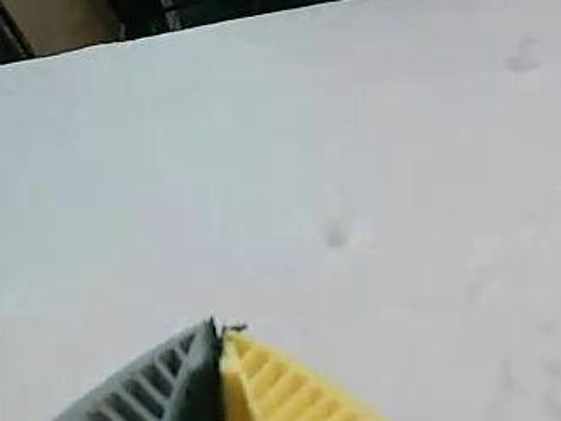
> Could you estimate how far the table at column 491, row 201 is from the camera?
About 29.5 centimetres.
> i need the depth for the spot at pixel column 243, row 297
It's roughly 28.5 centimetres from the lens.
> Looking at this photo, what's the depth of the spot at pixel column 550, row 7?
38.6 centimetres.
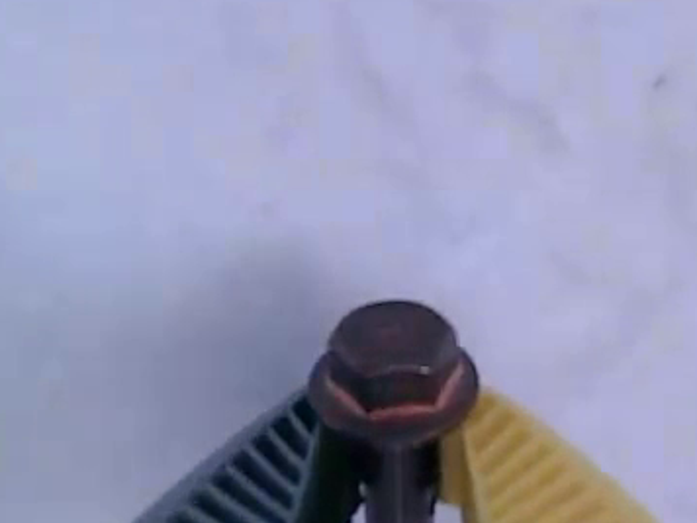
> Could you estimate how far the coppery hex-head bolt at column 390, row 369 is from the camera?
About 10.7 centimetres.
> i need the depth for the spot at pixel column 149, row 65
It's roughly 12.6 centimetres from the lens.
> Looking at this photo, what's the depth of the spot at pixel column 186, row 339?
14.6 centimetres.
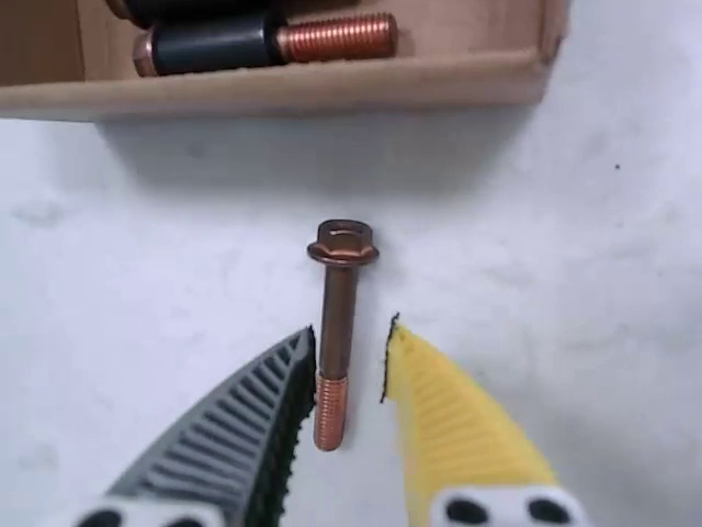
> Could you estimate how far the desk at column 570, row 276 is from the camera?
About 13.2 centimetres.
> i need the depth for the spot at pixel column 101, row 43
It's roughly 16.8 centimetres from the lens.
> Looking at this photo, what's the depth of the spot at pixel column 553, row 255?
13.2 centimetres.
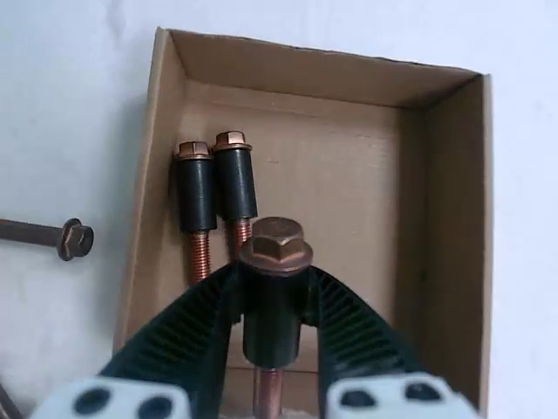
> Could you estimate how far the cardboard box at column 450, row 218 is from the camera?
About 19.9 centimetres.
> i need the depth for the spot at pixel column 525, row 262
It's roughly 23.3 centimetres from the lens.
> Looking at this photo, what's the depth of the spot at pixel column 534, row 360?
22.9 centimetres.
